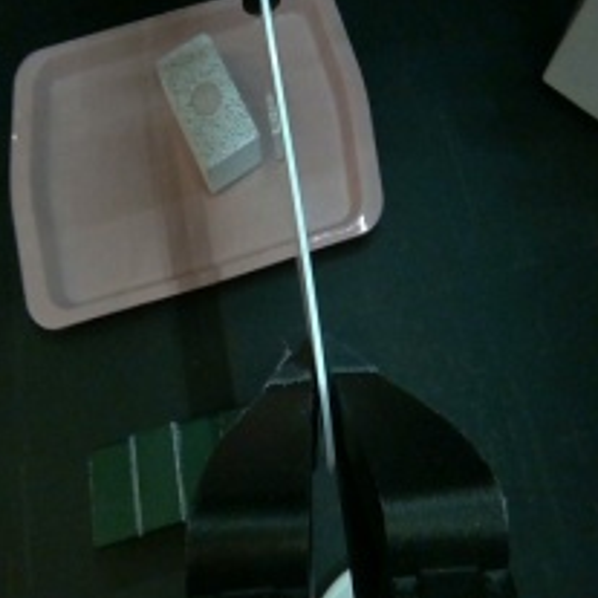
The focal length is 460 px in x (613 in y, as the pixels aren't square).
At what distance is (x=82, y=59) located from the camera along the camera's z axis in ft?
0.942

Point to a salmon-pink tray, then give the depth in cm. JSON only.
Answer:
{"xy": [93, 223], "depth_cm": 26.1}

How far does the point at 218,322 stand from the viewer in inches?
9.95

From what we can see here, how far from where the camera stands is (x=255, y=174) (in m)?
0.268

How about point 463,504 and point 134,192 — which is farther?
point 134,192

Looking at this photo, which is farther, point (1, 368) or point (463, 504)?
point (1, 368)

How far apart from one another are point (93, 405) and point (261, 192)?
0.127 m

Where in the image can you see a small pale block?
(215,108)

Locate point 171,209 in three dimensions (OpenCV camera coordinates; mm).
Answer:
(-73, -39, 264)

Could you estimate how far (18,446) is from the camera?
9.21 inches

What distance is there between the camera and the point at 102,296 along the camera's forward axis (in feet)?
0.823

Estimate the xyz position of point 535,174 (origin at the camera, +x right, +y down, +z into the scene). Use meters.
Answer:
(0.145, -0.057, 0.276)

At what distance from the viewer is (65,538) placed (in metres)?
0.223

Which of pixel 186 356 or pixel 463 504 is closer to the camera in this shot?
pixel 463 504

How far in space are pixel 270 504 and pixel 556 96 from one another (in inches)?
11.90

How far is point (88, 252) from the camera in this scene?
257 mm

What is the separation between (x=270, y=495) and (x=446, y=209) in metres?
0.223

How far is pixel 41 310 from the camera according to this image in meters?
0.247

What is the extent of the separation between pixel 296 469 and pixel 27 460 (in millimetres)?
210
